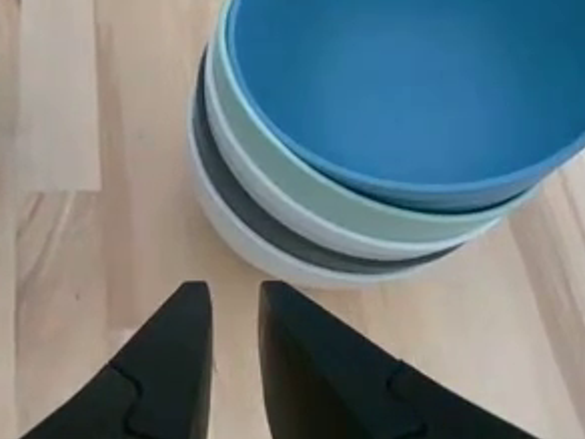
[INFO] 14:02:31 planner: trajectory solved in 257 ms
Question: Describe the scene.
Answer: A stack of nested bowls sits on a light wooden surface, with a blue one on top and mint, white and dark grey ones below. Two black gripper fingers reach in from the bottom edge, and they aren't holding anything.

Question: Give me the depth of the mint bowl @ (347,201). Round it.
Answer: 9 in

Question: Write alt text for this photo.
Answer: A black gripper points toward a stack of blue, mint, white and grey bowls on a pale wooden surface.

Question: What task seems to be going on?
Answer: The gripper seems to be handling or approaching a stack of bowls, perhaps to stack or unstack them.

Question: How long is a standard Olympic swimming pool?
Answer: An Olympic swimming pool is 50 metres long.

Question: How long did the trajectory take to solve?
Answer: The trajectory was solved in 257 ms.

